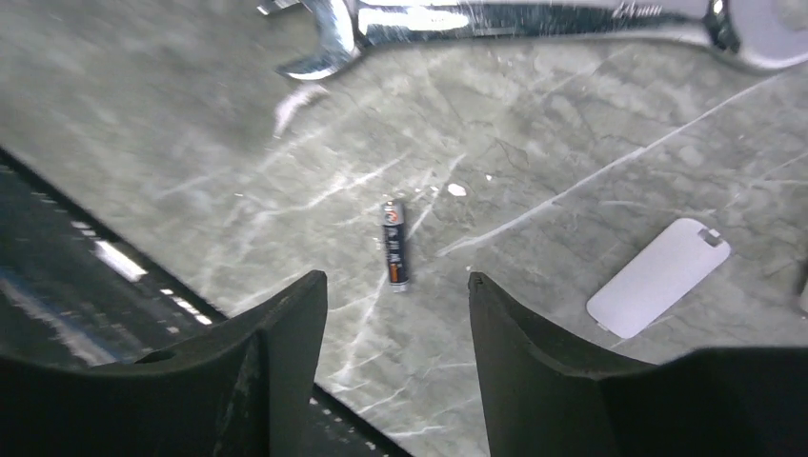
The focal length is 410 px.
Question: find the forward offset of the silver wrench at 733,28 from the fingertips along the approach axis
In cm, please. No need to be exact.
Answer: 7 cm

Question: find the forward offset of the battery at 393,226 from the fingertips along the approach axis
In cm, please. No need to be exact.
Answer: 5 cm

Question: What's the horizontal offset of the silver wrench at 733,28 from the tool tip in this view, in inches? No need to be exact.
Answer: 5 in to the right

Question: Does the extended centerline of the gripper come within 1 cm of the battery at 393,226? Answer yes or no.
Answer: no

